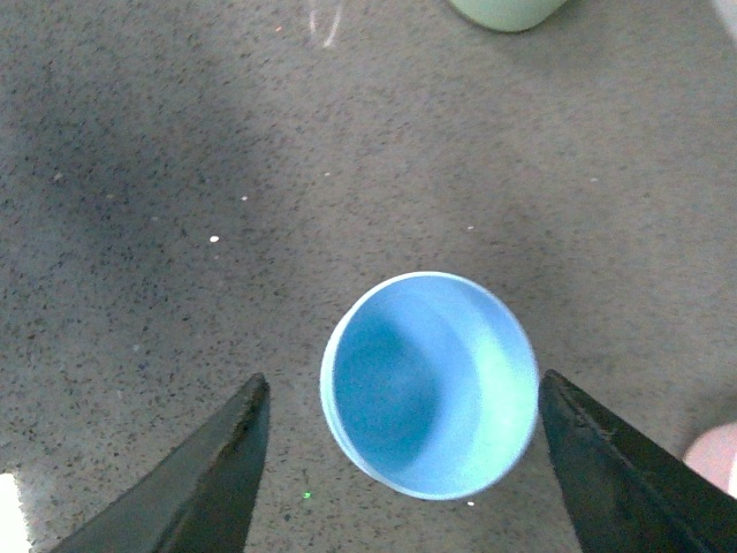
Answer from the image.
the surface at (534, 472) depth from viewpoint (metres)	0.255
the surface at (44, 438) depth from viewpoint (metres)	0.204
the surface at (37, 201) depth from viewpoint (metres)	0.229
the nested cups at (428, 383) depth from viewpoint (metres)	0.235
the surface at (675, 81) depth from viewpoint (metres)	0.374
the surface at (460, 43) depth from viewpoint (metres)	0.327
